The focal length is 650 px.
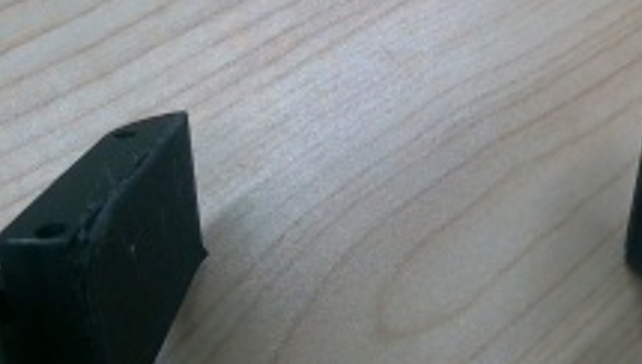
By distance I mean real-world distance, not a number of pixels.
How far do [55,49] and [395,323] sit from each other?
79 millimetres

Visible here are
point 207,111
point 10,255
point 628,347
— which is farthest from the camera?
point 207,111

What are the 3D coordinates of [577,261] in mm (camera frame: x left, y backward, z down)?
(-41, -101, 13)

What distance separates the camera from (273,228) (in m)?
0.11

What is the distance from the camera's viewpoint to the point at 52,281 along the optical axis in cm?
6.8

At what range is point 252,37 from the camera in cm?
12.2

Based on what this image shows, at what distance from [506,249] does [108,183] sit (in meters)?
0.06

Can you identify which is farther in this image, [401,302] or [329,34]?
[329,34]

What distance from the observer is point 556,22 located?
0.12m

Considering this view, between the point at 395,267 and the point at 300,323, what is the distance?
17 millimetres

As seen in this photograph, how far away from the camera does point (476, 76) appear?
0.381 ft

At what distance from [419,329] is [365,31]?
56 millimetres

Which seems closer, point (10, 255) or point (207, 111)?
point (10, 255)

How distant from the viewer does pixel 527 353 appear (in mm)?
96

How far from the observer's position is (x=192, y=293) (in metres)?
0.10

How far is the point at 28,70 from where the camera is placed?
121 mm

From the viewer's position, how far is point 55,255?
0.07 meters

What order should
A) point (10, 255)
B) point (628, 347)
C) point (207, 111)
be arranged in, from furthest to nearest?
point (207, 111) → point (628, 347) → point (10, 255)

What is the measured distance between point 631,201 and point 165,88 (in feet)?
0.27

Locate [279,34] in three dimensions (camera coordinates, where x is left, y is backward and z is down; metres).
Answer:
(0.008, -0.122, -0.028)

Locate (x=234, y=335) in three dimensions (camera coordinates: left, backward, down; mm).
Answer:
(13, -100, 23)

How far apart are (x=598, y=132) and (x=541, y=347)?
0.04m
